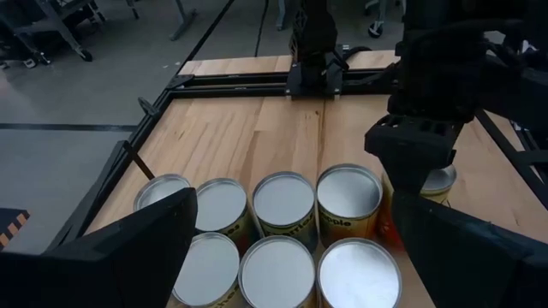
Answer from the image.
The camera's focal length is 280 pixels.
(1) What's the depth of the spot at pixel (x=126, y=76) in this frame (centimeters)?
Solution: 302.6 cm
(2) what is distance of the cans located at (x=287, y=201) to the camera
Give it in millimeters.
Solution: 298 mm
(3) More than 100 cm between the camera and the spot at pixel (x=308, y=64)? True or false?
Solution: false
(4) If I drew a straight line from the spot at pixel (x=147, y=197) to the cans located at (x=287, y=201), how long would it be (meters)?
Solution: 0.168 m
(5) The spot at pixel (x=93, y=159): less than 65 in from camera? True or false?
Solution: false
